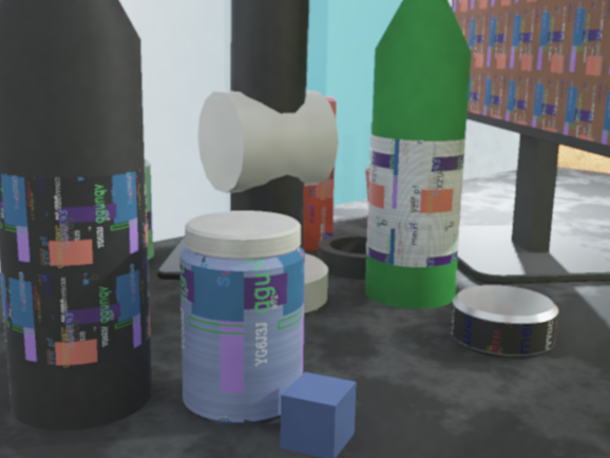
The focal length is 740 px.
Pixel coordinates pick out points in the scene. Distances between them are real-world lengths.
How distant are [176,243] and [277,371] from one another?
0.462 m

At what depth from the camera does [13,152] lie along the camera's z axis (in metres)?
0.422

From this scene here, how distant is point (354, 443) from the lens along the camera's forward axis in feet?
1.451

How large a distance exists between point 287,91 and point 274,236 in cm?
21.8

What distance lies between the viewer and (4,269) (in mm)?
448

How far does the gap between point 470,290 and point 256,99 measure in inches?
9.50

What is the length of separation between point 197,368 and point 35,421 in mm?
103

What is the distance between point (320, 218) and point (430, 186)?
22.9 centimetres

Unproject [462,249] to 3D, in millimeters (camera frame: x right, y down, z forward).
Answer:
(183, 24, 847)

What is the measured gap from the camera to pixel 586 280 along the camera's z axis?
2.506 ft

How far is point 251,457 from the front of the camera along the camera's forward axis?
1.402 feet

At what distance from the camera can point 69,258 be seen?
43.3 centimetres

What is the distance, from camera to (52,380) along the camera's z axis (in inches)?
17.70

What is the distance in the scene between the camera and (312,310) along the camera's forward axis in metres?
0.659

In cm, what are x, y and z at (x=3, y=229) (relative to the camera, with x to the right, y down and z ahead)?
(-17.5, 0.0, 44.0)

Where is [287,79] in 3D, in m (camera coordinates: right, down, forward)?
(-0.014, -0.125, 0.618)

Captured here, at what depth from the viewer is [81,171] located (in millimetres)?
424

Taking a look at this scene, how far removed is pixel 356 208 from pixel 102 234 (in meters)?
0.701
